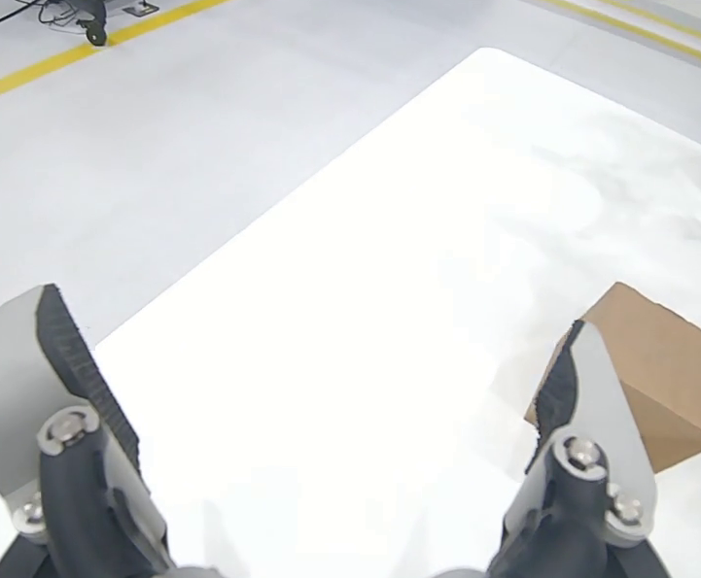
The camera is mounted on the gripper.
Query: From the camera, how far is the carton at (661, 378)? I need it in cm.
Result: Somewhere near 27.2 cm.
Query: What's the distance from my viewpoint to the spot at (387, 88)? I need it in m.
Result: I'd say 1.819 m.
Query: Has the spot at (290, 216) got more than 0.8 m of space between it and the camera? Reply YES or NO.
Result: NO
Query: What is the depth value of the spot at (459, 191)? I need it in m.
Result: 0.474 m from the camera.
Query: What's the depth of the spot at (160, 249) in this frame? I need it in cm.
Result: Maybe 116.8 cm.
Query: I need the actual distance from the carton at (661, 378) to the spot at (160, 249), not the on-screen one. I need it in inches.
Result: Around 44.4 in.
